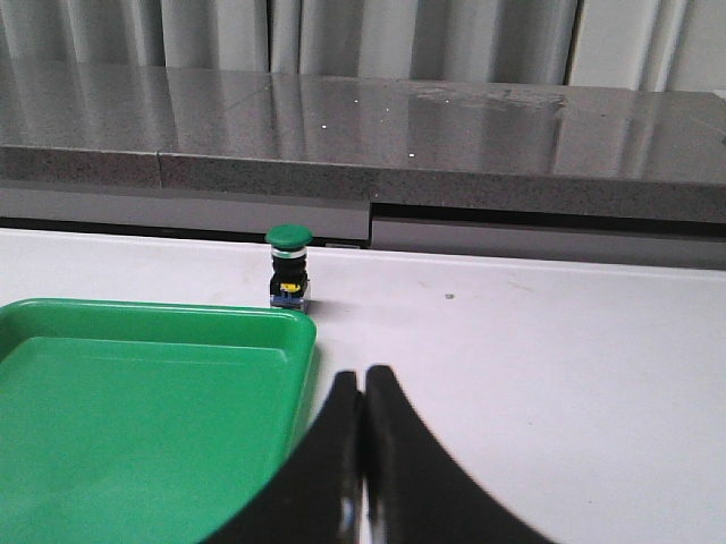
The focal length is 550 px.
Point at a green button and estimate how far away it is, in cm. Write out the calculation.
Position in the image: (286, 237)
Edges: (266, 236), (312, 236)
Span in the image = 312 - 266 = 46 px
Real span: about 3.8 cm
Distance from the camera = focal length * real span / span in the image = 550 * 3.8 / 46 = 45.4 cm
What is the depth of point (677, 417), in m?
0.39
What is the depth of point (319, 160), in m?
0.59
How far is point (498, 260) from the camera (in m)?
0.60
